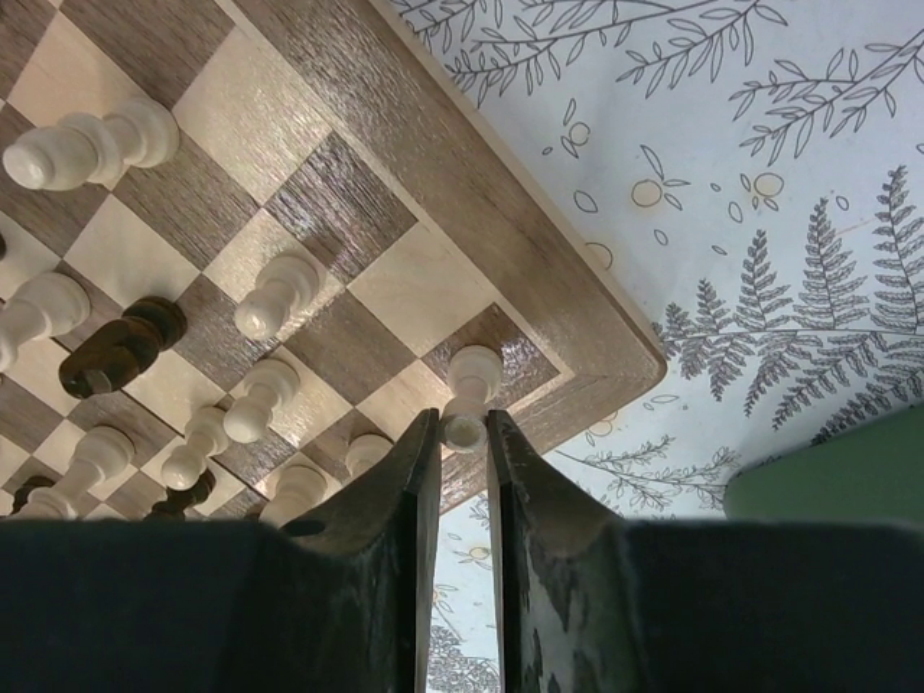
[INFO] the chessmen near (x=68, y=155) left-right offset relative to the gripper: left 8 cm
[INFO] the chessmen near (x=68, y=155) depth estimate: 11 cm
[INFO] the board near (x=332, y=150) left or right of hand: left
